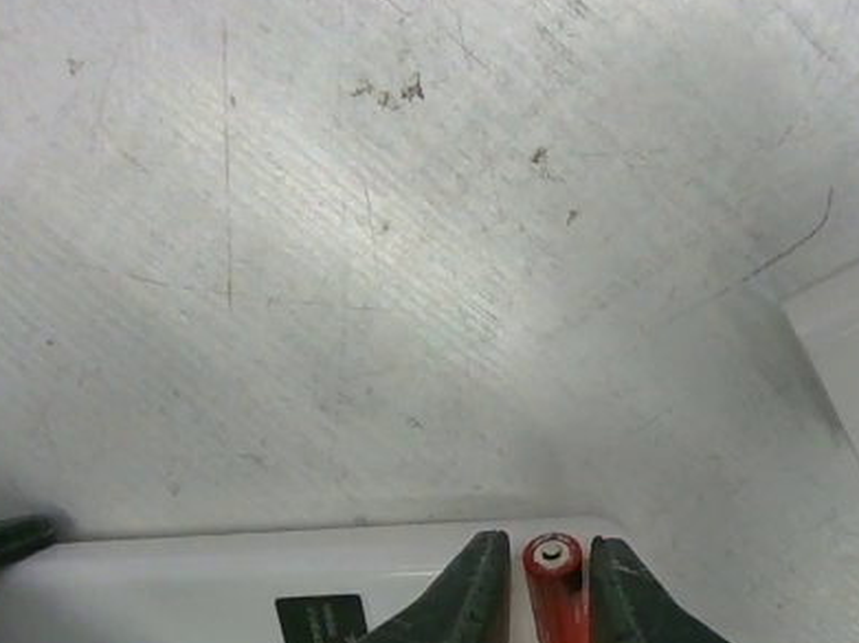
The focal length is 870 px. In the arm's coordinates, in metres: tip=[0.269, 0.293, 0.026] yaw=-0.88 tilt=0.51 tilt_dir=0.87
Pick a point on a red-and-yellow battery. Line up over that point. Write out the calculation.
Red-and-yellow battery: at (554, 562)
Spot straight below the gripper: (546, 549)
Offset right in the picture ≈ 0.002 m
Offset up in the picture ≈ -0.001 m
Picture right, in the arm's axes = (cos(yaw), sin(yaw)) = (cos(-0.88), sin(-0.88)) = (0.637, -0.771)
Picture up, in the arm's axes = (-sin(yaw), cos(yaw)) = (0.771, 0.637)
Move = offset right · picture right + offset up · picture up = 0.002 · (0.637, -0.771) + (-0.001) · (0.771, 0.637) = (0.001, -0.002) m
New position = tip + move = (0.269, 0.293) + (0.001, -0.002) = (0.270, 0.291) m
Length of the move = √(0.001² + (-0.002)²) = 0.002 m
Lined up already (within 0.02 m)? 0.002 < 0.02, so yes
